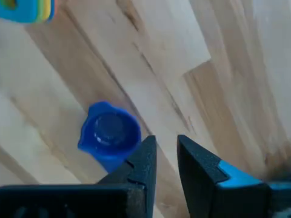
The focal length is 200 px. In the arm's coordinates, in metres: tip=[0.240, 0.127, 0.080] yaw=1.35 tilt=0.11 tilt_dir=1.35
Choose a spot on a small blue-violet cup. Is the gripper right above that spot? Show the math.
Small blue-violet cup: at (109, 133)
Spot straight below the gripper: (150, 95)
Error right in the picture ≈ -0.042 m
Error up in the picture ≈ -0.033 m
Picture right, in the arm's axes = (cos(yaw), sin(yaw)) = (cos(1.35), sin(1.35)) = (0.219, 0.976)
Picture up, in the arm's axes = (-sin(yaw), cos(yaw)) = (-0.976, 0.219)
Move = error right × picture right + error up × picture up = -0.042 × (0.219, 0.976) + (-0.033) × (-0.976, 0.219) = (0.023, -0.048) m
Target = tip + move = (0.240, 0.127) + (0.023, -0.048) = (0.263, 0.079) m
Distance to move = √(0.023² + (-0.048)²) = 0.053 m
Lined up (within 0.02 m)? 0.053 ≥ 0.02, so no
